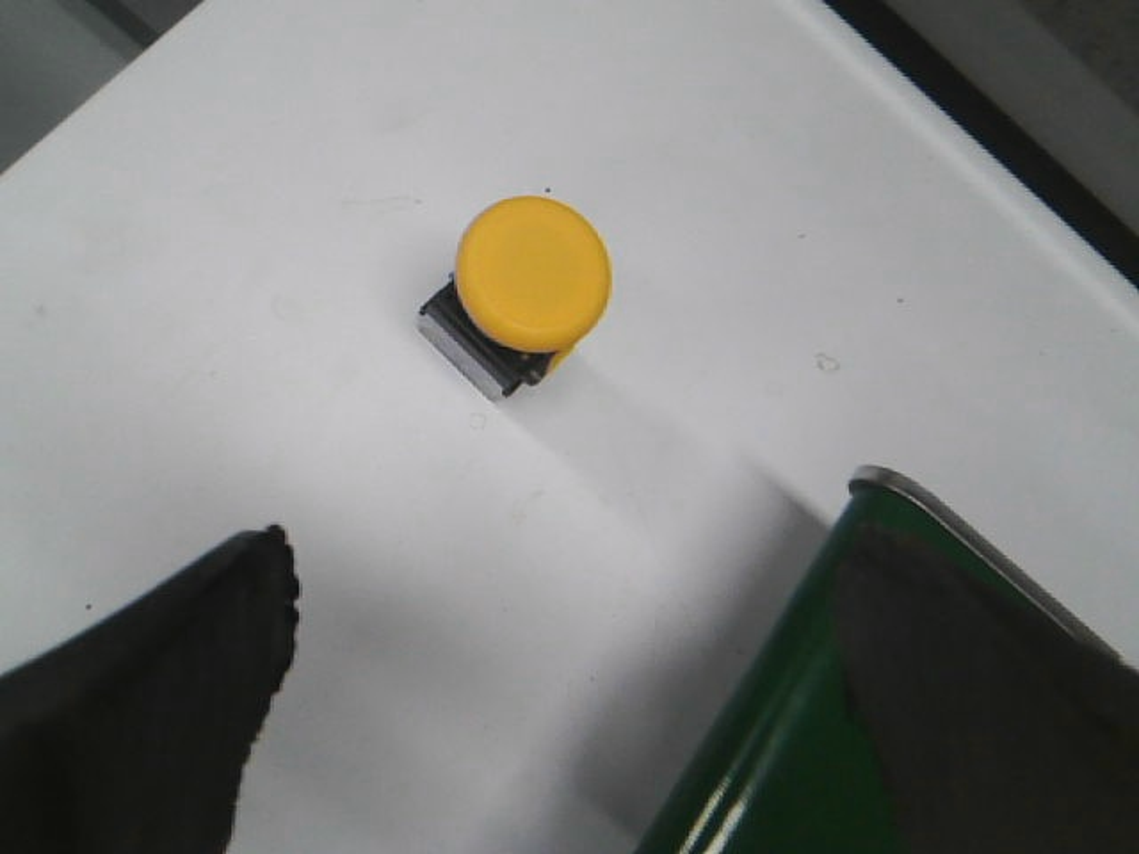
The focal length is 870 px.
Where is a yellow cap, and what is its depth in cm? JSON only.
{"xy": [531, 265], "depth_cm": 20.6}
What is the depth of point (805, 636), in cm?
21.8
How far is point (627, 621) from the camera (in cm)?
27.3
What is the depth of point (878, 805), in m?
0.211
